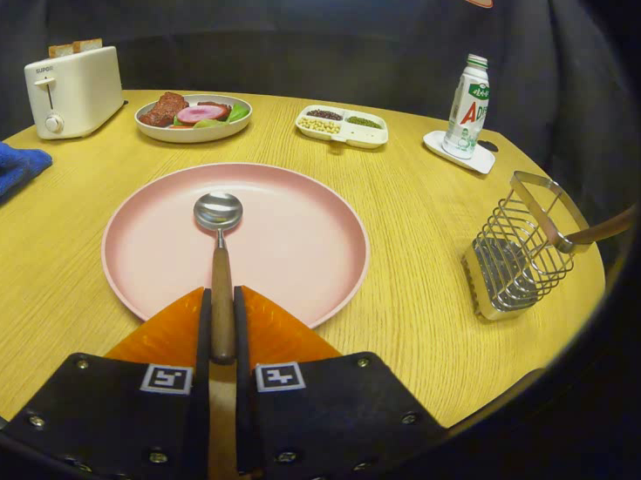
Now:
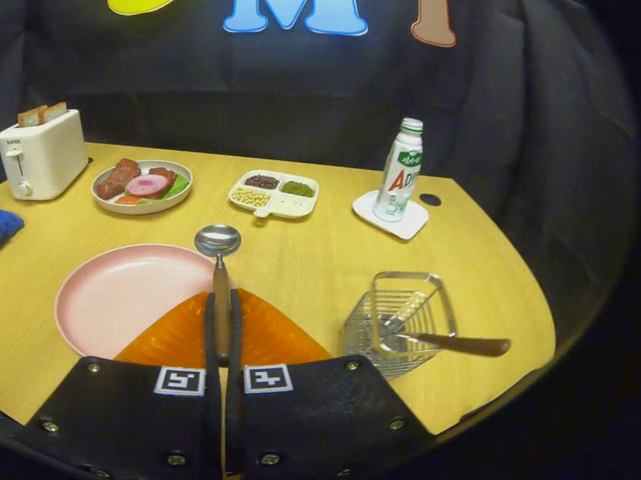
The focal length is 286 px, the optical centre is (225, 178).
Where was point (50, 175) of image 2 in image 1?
[84, 108]
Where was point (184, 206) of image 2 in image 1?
[245, 136]
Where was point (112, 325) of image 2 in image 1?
[186, 265]
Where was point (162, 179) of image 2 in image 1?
[216, 109]
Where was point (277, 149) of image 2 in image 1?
[329, 91]
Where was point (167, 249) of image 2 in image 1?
[239, 170]
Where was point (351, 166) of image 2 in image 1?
[406, 112]
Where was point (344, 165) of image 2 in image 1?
[399, 110]
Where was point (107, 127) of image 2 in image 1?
[141, 73]
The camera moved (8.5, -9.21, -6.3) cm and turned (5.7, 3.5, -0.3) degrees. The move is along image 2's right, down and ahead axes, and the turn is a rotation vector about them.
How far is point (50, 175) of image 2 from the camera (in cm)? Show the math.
In image 1: (84, 108)
Lens distortion: too large to triangulate
Depth ≈ 51.9 cm
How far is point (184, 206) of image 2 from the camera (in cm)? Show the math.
In image 1: (245, 136)
Lens distortion: too large to triangulate
Depth ≈ 54.6 cm
